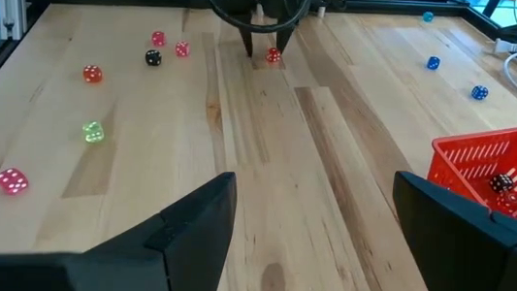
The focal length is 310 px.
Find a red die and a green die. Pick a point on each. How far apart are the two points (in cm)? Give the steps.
Red die: at (11, 178), depth: about 22.7 cm
Green die: at (93, 129), depth: about 27.6 cm
Offset in the image plane: about 4.7 cm
Depth offset = 27.6 - 22.7 = 4.9 cm
Total distance = sqrt(offset in the image plane^2 + depth offset^2) = sqrt(4.7^2 + 4.9^2) = 6.8 cm
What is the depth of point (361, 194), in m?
0.273
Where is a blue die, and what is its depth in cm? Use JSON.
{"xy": [479, 91], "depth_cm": 40.9}
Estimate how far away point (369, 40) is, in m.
0.500
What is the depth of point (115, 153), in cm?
27.1
